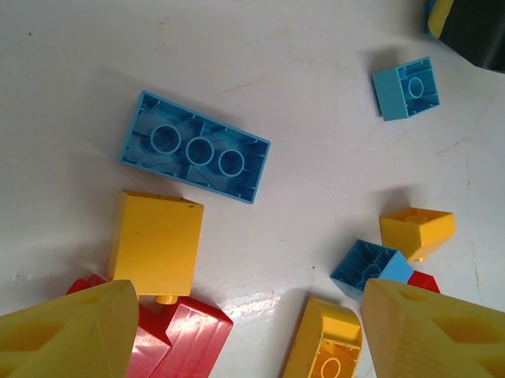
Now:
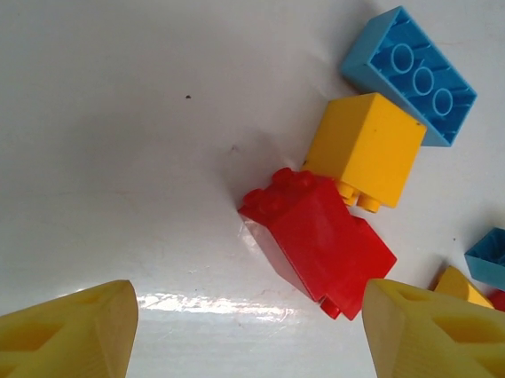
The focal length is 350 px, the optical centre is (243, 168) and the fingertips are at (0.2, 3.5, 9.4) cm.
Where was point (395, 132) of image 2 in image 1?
[164, 225]
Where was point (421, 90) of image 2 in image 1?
[200, 162]
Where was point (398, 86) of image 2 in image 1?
[167, 168]
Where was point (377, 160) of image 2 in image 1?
[150, 258]
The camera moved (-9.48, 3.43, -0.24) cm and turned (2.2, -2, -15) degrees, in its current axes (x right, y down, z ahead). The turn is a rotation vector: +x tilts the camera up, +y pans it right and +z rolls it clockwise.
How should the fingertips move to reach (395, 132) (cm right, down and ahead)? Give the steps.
Same point in image 1: (164, 225)
Lens distortion: small
Corrected for the turn = (164, 225) rotated by (-2.2, 2, 15) degrees = (162, 217)
Disparity in x = 162 - 395 = -233 px
Pixels from centre = 162 - 243 = -81 px
Depth = (focal length * move right - pixels from centre * move ahead) / disparity = (350 * (-9.48) - (-81) * (-0.24)) / (-233) = (-3318 - 19.44) / (-233) = -3337.44 / (-233) = 14.3 cm
Right of the camera = (x - centre x) * depth / focal length = (395 - 243) * 14.3 / 350 = 6.2 cm
Down from the camera = (y - centre y) * depth / focal length = (132 - 168) * 14.3 / 350 = -1.5 cm
From the fingertips = (right, down, depth) - fingertips = (6.2, -1.5, 14.3) - (0.2, 3.5, 9.4) = (6.0, -5.0, 4.9) cm
Between the fingers? no
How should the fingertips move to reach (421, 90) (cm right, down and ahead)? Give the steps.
Same point in image 1: (200, 162)
Lens distortion: small
Corrected for the turn = (200, 162) rotated by (-2.2, 2, 15) degrees = (213, 166)
Disparity in x = 213 - 421 = -208 px
Pixels from centre = 213 - 243 = -30 px
Depth = (focal length * move right - pixels from centre * move ahead) / disparity = (350 * (-9.48) - (-30) * (-0.24)) / (-208) = (-3318 - 7.2) / (-208) = -3325.2 / (-208) = 16.0 cm
Right of the camera = (x - centre x) * depth / focal length = (421 - 243) * 16.0 / 350 = 8.1 cm
Down from the camera = (y - centre y) * depth / focal length = (90 - 168) * 16.0 / 350 = -3.6 cm
From the fingertips = (right, down, depth) - fingertips = (8.1, -3.6, 16.0) - (0.2, 3.5, 9.4) = (7.9, -7.1, 6.6) cm
Between the fingers? no
